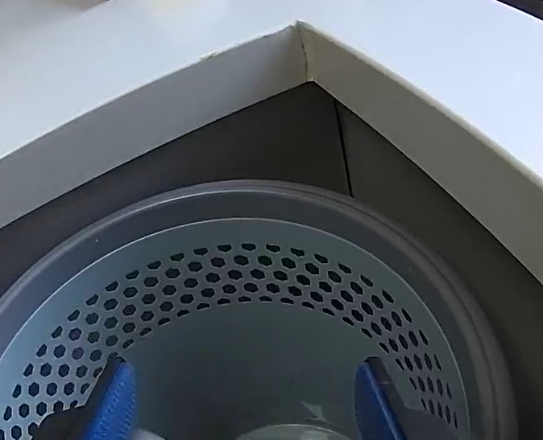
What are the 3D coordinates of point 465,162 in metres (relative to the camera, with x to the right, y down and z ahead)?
(0.068, -0.021, 0.166)

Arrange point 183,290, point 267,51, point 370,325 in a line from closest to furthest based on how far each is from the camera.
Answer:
1. point 267,51
2. point 370,325
3. point 183,290

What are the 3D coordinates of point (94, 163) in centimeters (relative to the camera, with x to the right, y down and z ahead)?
(-9.1, -3.0, 24.5)

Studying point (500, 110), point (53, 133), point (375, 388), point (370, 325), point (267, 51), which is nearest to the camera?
point (375, 388)

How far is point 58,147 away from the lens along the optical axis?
23.0cm

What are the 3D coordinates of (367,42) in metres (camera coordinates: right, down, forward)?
(0.044, -0.080, 0.211)

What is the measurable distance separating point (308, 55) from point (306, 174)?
89mm

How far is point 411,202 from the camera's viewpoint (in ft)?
0.861

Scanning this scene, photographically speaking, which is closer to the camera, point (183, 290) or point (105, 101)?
point (105, 101)

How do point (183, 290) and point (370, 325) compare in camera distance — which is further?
point (183, 290)

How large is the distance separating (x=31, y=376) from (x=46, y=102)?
15.9cm

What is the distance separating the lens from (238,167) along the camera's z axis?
11.59 inches

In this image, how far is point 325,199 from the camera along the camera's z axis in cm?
24.2

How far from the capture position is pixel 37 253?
269mm

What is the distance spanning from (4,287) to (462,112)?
266mm

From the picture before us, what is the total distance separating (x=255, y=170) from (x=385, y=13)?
123 millimetres

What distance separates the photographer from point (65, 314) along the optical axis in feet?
0.892

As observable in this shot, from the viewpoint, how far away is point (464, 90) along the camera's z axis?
16.9cm

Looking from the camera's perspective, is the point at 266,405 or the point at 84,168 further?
the point at 266,405

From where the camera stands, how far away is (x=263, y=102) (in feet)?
0.888

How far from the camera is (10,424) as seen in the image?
0.775 feet

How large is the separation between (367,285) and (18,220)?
0.191m

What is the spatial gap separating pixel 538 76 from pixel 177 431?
35.8 centimetres
